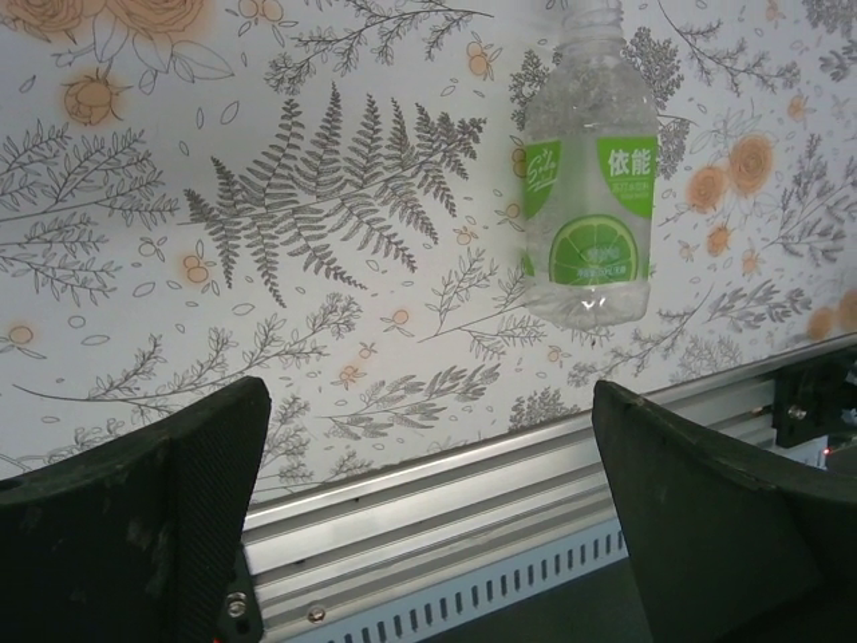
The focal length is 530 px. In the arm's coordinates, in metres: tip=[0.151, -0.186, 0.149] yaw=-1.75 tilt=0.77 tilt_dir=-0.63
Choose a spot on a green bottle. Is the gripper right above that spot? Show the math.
Green bottle: at (589, 201)
Going straight down, the gripper lands at: (327, 313)
Gap right in the image ~ 0.118 m
Gap up in the image ~ 0.056 m
Image right, in the arm's axes = (cos(yaw), sin(yaw)) = (cos(-1.75), sin(-1.75)) = (-0.178, -0.984)
Image up, in the arm's axes = (-sin(yaw), cos(yaw)) = (0.984, -0.178)
Move = gap right * image right + gap up * image up = 0.118 * (-0.178, -0.984) + 0.056 * (0.984, -0.178) = (0.034, -0.126) m
New position = tip + move = (0.151, -0.186) + (0.034, -0.126) = (0.185, -0.312) m
Length of the move = sqrt(0.034**2 + (-0.126)**2) = 0.131 m
Lined up (within 0.02 m)? 0.131 >= 0.02, so no
